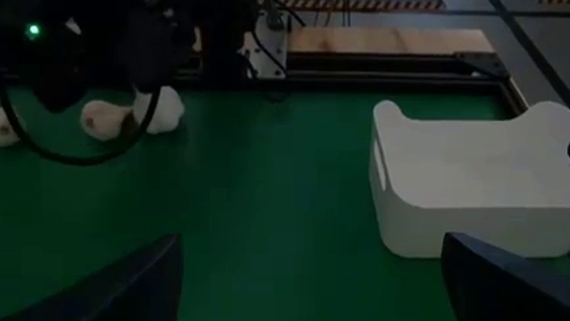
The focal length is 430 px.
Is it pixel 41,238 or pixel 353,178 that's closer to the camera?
pixel 41,238

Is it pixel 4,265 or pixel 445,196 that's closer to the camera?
pixel 4,265

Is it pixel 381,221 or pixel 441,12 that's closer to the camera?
pixel 381,221

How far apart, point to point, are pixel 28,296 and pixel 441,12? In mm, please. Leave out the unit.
2750

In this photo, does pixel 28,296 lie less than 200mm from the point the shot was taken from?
No.

